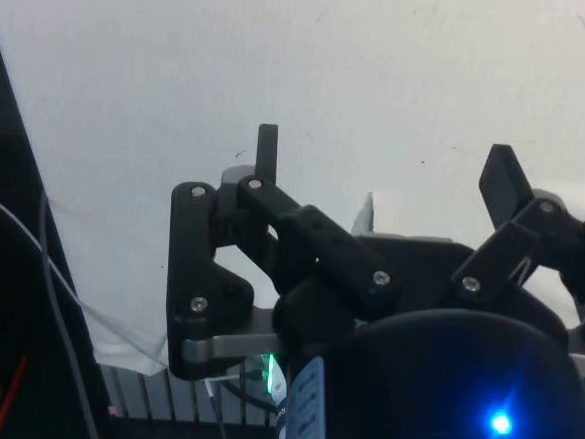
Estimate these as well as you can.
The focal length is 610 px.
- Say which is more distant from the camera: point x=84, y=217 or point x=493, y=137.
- Point x=84, y=217.
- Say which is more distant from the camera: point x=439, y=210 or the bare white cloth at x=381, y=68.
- Point x=439, y=210.
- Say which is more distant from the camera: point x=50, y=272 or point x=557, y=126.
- Point x=50, y=272.
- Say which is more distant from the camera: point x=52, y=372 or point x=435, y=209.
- Point x=52, y=372.
